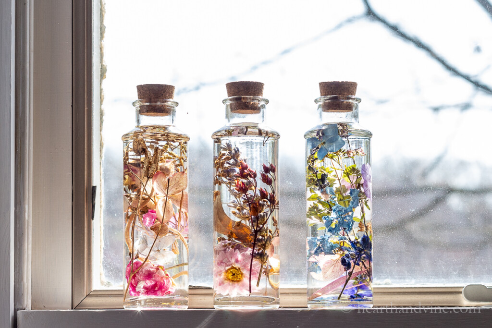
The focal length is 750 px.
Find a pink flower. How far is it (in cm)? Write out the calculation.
Location: (234, 270)
Opposite edges: (227, 245), (241, 294)
Apparent size = √((241 - 227)² + (294 - 245)²) = 51 px
Real size ≈ 3.7 cm
Depth = focal length × real size / apparent size = 750 × 3.7 / 51 = 54.4 cm
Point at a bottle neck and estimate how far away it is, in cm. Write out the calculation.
Location: (338, 108)
Opposite edges: (318, 108), (358, 109)
Apparent size = √((358 - 318)² + (109 - 108)²) = 40 px
Real size ≈ 3.1 cm
Depth = focal length × real size / apparent size = 750 × 3.1 / 40 = 58.1 cm
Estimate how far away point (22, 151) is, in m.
0.57
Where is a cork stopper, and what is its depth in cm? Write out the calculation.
Location: (153, 97)
Opposite edges: (138, 98), (173, 97)
Apparent size = √((173 - 138)² + (98 - 97)²) = 35 px
Real size ≈ 2.7 cm
Depth = focal length × real size / apparent size = 750 × 2.7 / 35 = 57.9 cm
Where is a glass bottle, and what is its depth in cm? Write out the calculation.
Location: (245, 203)
Opposite edges: (245, 83), (245, 308)
Apparent size = 308 - 83 = 225 px
Real size ≈ 16.4 cm
Depth = focal length × real size / apparent size = 750 × 16.4 / 225 = 54.7 cm
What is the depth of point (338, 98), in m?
0.56
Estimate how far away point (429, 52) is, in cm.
62.5
